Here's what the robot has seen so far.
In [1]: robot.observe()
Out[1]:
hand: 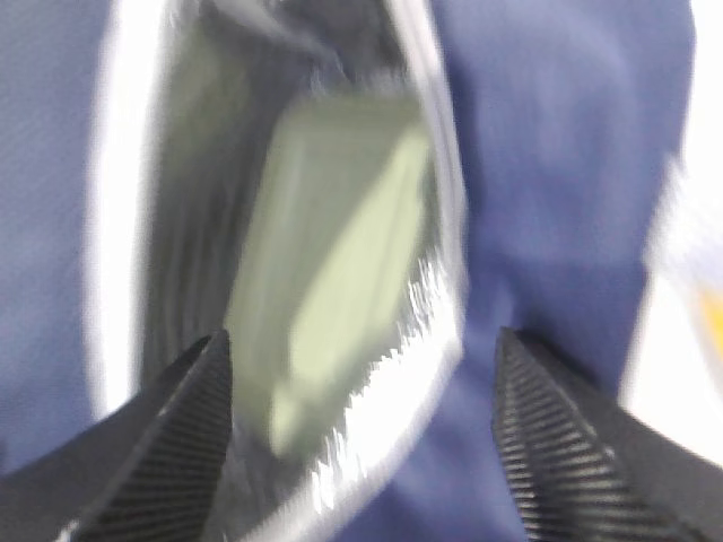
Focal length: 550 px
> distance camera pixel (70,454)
7.4 cm
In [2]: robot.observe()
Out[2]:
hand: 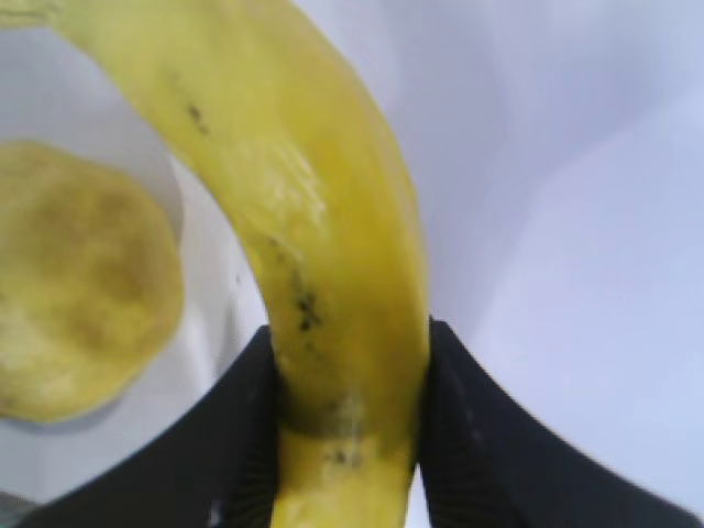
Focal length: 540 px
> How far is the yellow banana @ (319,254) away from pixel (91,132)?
11.2 cm
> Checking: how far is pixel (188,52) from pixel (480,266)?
11.6 cm
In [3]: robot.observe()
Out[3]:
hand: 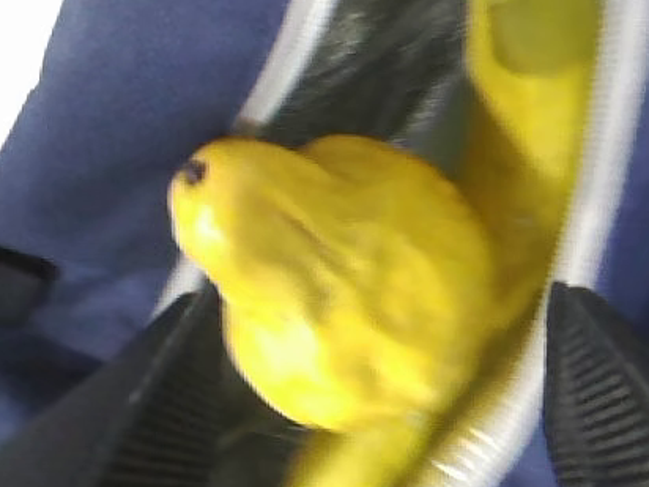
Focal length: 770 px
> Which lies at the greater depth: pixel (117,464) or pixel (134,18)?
pixel (134,18)
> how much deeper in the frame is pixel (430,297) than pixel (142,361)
4.3 cm
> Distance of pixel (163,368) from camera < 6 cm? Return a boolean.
false
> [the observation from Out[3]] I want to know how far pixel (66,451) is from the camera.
8.0 cm
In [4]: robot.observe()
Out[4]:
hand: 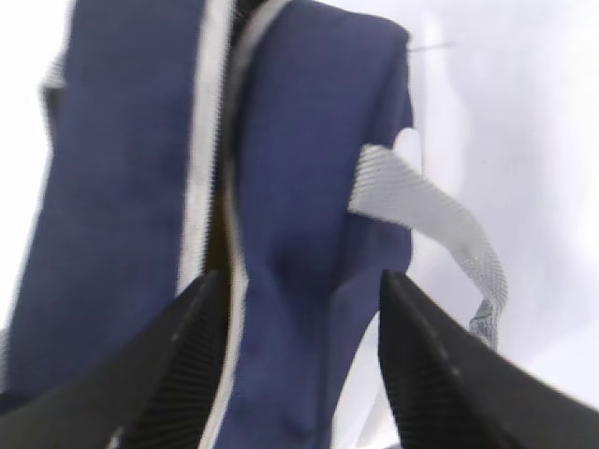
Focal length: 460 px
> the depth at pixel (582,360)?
32.1 cm
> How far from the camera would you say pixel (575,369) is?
32.1 cm
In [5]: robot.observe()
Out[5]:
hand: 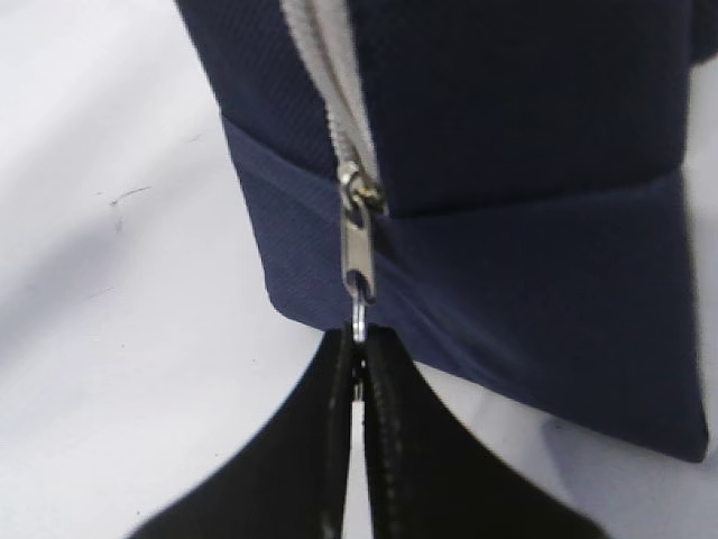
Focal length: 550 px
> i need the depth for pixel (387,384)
9.2 cm
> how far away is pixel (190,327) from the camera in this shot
22.6 cm
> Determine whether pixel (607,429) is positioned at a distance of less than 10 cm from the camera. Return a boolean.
false
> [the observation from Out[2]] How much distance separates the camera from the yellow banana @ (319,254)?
8.6 cm
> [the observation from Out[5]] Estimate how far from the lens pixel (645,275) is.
10.3 cm
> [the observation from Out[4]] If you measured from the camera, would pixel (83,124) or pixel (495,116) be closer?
pixel (83,124)
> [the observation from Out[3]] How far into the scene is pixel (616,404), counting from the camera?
8.9 cm
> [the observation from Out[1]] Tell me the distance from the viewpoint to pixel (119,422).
8.2 cm
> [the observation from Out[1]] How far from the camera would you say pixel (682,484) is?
6.6 cm
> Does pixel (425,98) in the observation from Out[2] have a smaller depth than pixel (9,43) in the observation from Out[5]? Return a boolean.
true
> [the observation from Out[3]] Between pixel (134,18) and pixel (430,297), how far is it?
7.7 cm
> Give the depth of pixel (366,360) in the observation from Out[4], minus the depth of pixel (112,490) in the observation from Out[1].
27.4 cm
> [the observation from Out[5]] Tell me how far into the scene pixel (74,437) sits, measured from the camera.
20.8 cm
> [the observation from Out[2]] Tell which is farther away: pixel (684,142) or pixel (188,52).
pixel (684,142)
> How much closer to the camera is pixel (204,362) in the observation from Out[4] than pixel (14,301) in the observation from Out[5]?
15.7 cm
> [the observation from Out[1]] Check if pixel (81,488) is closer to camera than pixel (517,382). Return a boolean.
true
